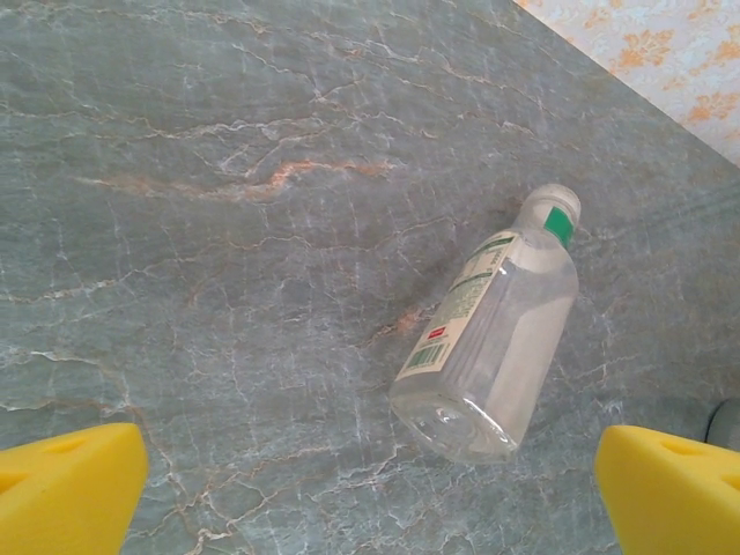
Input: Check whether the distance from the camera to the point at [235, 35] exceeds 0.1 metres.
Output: Yep
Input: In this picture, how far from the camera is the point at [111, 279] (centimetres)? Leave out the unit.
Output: 20.0
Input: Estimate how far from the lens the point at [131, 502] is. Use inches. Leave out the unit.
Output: 3.5
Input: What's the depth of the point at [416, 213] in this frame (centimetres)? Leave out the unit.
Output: 30.3
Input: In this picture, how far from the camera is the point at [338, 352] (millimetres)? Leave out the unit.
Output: 248
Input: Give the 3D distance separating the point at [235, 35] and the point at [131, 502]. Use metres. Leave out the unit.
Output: 0.258
